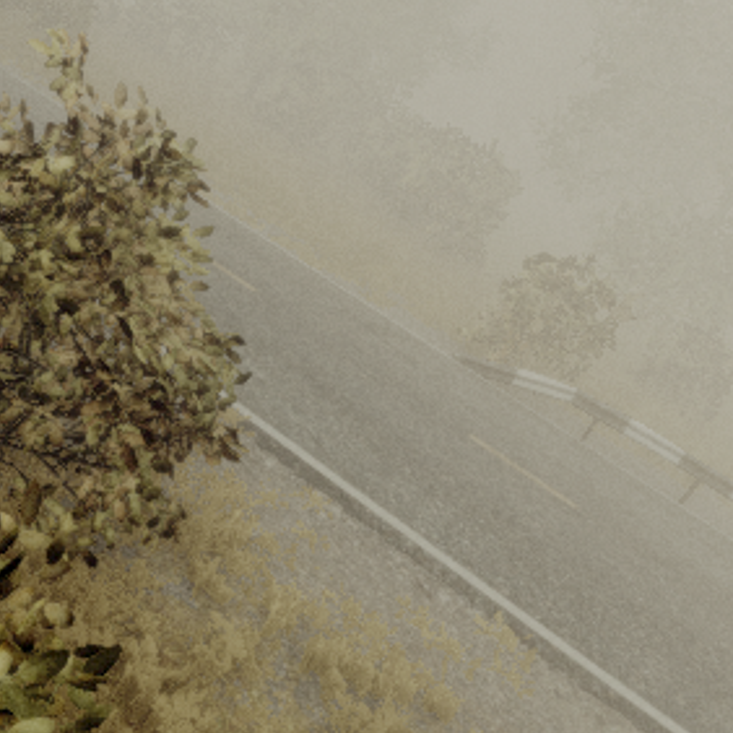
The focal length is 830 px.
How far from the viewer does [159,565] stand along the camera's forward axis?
282 inches

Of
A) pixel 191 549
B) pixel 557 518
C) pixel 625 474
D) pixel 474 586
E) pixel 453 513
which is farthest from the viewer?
pixel 625 474

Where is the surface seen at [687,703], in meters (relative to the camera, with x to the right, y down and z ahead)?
(3.28, 3.57, 9.90)

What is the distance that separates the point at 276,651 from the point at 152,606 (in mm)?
1137

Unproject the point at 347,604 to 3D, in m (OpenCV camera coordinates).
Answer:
(-0.25, 2.25, 8.12)

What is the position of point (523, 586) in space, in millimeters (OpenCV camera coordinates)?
(1676, 2486, 10140)

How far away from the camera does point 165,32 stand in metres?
32.9

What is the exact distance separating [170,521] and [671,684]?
6.37m

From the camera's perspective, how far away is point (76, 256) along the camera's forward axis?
432 cm

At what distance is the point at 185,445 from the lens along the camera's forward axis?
699 centimetres

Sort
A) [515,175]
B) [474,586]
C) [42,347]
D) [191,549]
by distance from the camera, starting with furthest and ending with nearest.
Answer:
[515,175] > [474,586] > [191,549] > [42,347]

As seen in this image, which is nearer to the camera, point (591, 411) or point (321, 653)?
point (321, 653)

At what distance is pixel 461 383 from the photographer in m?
15.4

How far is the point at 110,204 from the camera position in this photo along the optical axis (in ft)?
17.2

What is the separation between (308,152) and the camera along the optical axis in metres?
27.9

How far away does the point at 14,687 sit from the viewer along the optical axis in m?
1.95

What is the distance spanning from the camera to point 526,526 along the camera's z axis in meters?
11.5

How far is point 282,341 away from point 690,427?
1336 centimetres

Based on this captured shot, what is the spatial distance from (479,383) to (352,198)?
11.1 meters

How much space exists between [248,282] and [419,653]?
24.6ft

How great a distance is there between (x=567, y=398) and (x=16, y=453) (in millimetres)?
11620

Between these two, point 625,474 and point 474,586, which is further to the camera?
point 625,474

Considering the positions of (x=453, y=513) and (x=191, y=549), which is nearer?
(x=191, y=549)
